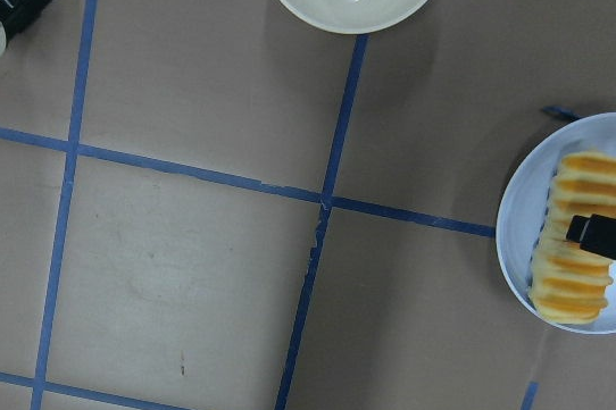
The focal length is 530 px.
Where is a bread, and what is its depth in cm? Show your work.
Pixel: (572, 277)
Endpoints: (567, 322), (580, 152)
Apparent size = sqrt((580 - 567)^2 + (322 - 152)^2) = 170 px
True size: about 14.8 cm
Depth = focal length * true size / apparent size = 530 * 14.8 / 170 = 46.1 cm
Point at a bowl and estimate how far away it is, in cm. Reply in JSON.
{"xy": [349, 1], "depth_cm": 45.0}
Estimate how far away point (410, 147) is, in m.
0.483
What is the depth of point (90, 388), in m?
0.530
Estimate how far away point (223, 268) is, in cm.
50.6
